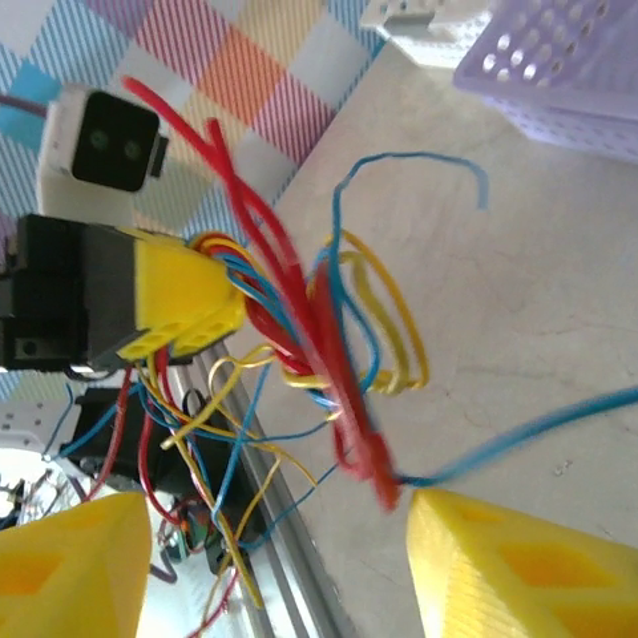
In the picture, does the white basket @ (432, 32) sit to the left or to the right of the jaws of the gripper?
Right

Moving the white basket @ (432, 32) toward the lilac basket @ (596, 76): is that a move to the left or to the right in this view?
Right

